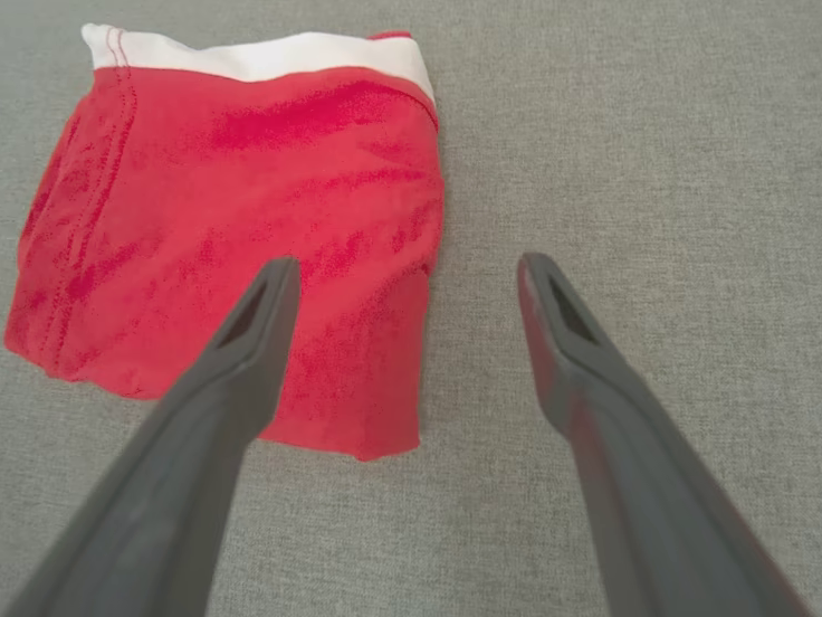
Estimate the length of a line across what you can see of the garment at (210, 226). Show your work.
True size ≈ 16.7 cm
Opposite edges: (30, 206), (436, 252)
Apparent size = sqrt((436 - 30)^2 + (252 - 206)^2) = 409 px
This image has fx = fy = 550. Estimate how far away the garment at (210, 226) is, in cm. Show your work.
Depth = focal length * true size / apparent size = 550 * 16.7 / 409 = 22.5 cm
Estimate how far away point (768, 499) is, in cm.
18.5
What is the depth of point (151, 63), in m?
0.229
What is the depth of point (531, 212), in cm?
23.6
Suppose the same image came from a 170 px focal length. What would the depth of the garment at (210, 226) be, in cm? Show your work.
Depth = focal length * true size / apparent size = 170 * 16.7 / 409 = 6.9 cm
